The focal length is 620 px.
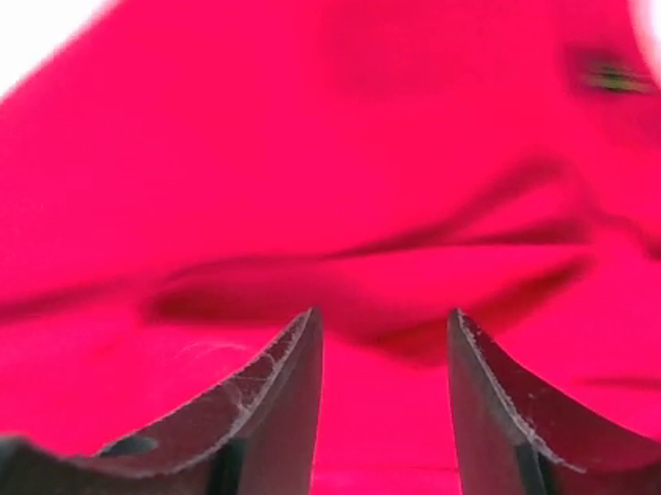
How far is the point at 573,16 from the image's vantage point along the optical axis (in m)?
0.17

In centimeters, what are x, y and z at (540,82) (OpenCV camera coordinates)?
(6.3, -5.0, 17.8)

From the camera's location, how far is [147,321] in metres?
0.23

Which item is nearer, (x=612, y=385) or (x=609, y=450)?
(x=609, y=450)

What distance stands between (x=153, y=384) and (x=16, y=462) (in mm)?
224

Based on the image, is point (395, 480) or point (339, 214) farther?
point (395, 480)

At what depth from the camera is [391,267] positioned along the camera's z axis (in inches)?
8.30

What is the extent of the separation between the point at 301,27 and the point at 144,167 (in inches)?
2.91

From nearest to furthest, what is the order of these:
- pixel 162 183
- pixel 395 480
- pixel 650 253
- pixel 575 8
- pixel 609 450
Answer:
1. pixel 609 450
2. pixel 575 8
3. pixel 650 253
4. pixel 162 183
5. pixel 395 480

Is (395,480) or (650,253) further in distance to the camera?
(395,480)

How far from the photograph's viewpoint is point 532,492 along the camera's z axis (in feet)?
0.19

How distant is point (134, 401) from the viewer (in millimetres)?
255

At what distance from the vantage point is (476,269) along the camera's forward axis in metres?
0.20

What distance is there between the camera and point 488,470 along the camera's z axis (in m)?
0.09

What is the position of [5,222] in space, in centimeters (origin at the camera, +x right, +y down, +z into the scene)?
(-11.7, -0.9, 23.4)

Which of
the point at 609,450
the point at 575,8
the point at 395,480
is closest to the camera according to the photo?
the point at 609,450

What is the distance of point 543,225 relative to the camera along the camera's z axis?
19.4 centimetres

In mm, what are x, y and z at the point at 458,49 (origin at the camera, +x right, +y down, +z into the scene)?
(38, -59, 178)

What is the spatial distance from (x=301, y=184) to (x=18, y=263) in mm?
113

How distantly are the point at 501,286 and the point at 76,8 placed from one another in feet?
0.55

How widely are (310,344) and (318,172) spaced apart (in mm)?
90

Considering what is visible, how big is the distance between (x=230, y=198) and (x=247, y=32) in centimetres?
5.5

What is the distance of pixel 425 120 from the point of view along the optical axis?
7.45 inches
